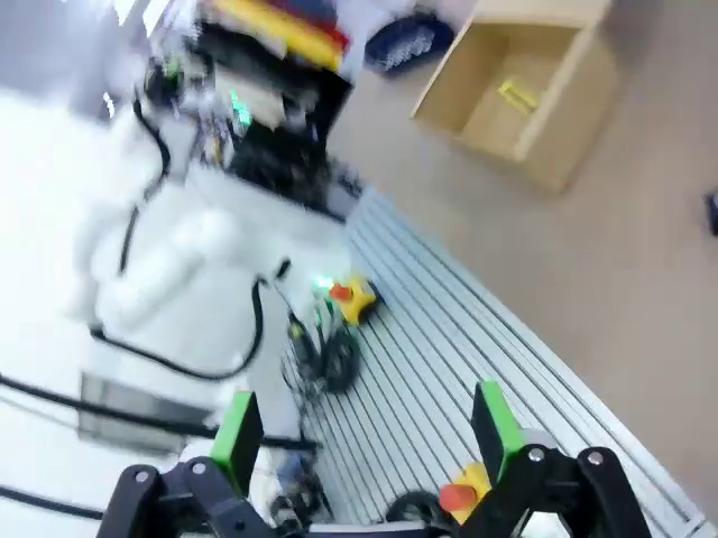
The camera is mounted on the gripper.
- The point at column 599, row 469 — depth (m)? Roughly is fine.
= 0.08
- what's the real distance the point at column 617, row 148 to the point at column 114, row 20
I need it in m. Roughly is fine.
= 5.34
- What's the z-distance of the point at column 298, row 37 from the camera (m)? Roughly is fine.
= 1.62
- Estimate how far from the lens the point at column 52, row 142 is. I need it in m. Roughly is fine.
= 1.35
- Compute the norm of the vector from the point at column 52, row 142 to the point at column 296, row 362. I need it in m. Roughly is fine.
= 1.47
- Let me know the depth of the point at column 114, row 20. I need it in m. Roughly is fine.
= 3.50
